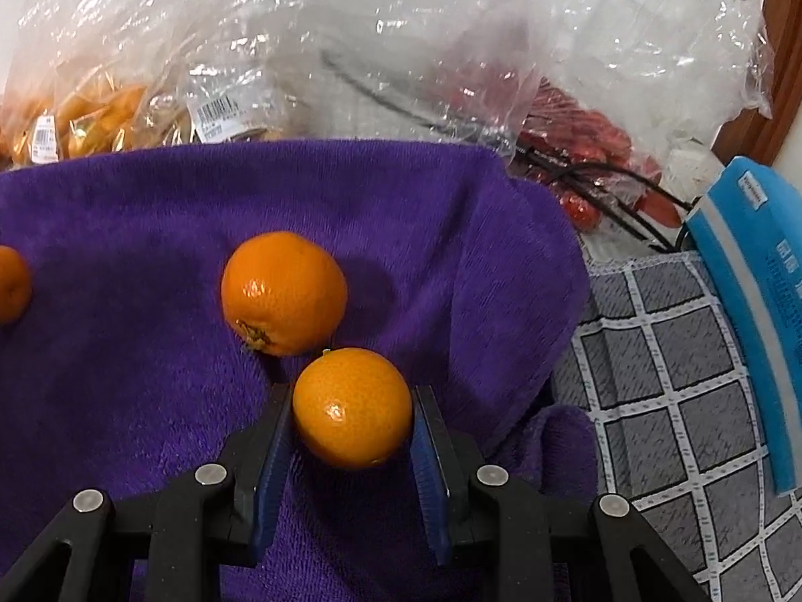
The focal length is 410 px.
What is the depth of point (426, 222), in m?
0.17
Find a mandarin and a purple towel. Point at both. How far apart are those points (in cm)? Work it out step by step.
Mandarin: pixel (282, 285), depth ≈ 12.6 cm
Purple towel: pixel (122, 379), depth ≈ 14.5 cm
Gap in the image plane ≈ 7.9 cm
Depth gap = 14.5 − 12.6 = 1.9 cm
Total distance = √(gap in the image plane² + depth gap²) = √(7.9² + 1.9²) = 8.1 cm
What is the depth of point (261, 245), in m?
0.13
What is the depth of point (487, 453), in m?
0.11
